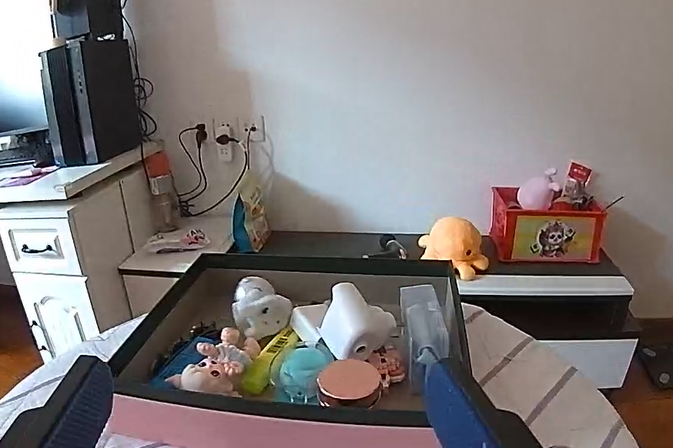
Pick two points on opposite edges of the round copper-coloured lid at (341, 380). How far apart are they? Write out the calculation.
True size ≈ 4.4 cm
Edges: (318, 380), (380, 380)
Apparent size = 380 - 318 = 62 px
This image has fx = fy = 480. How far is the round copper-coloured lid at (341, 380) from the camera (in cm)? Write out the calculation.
Distance from the camera = focal length × true size / apparent size = 480 × 4.4 / 62 = 34.1 cm
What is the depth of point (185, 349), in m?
0.442
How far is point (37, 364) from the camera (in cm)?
163.0
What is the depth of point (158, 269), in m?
1.342
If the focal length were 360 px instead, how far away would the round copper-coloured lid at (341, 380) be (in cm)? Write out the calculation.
Distance from the camera = focal length × true size / apparent size = 360 × 4.4 / 62 = 25.5 cm
